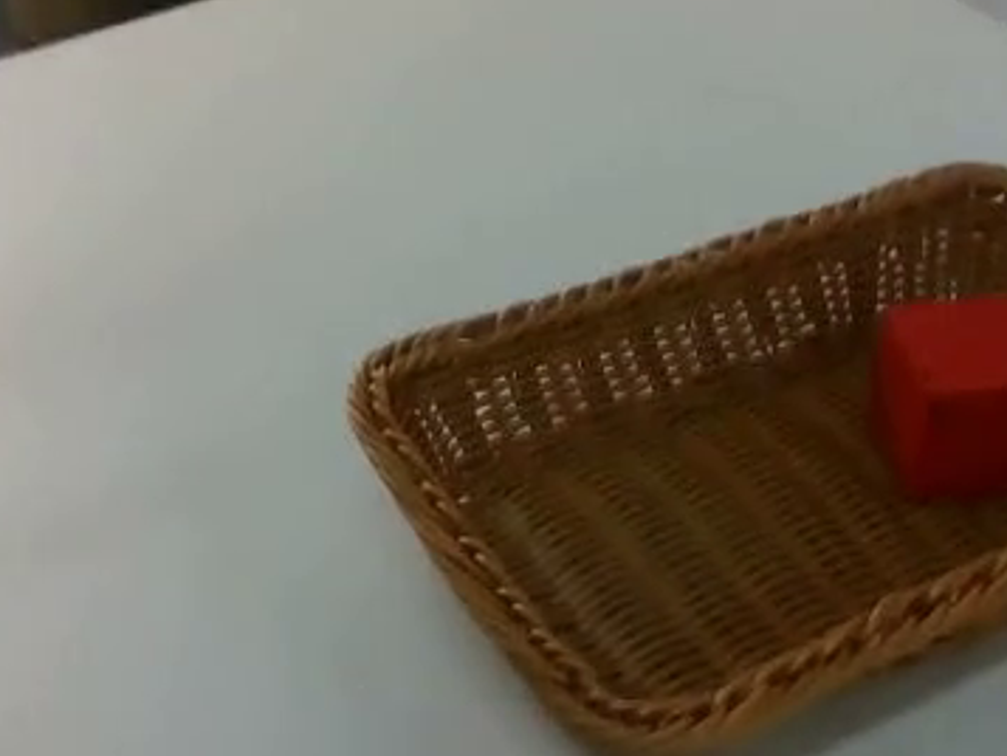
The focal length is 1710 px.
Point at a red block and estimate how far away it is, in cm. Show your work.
Position in the image: (974, 382)
Edge pixels: (971, 300), (971, 497)
Span in pixels = 497 - 300 = 197 px
Physical span: about 6.8 cm
Depth = focal length * physical span / span in pixels = 1710 * 6.8 / 197 = 59.0 cm
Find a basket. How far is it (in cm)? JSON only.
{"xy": [636, 466], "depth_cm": 62.1}
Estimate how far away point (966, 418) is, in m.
0.577
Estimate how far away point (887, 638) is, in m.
0.504
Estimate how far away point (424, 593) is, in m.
0.598
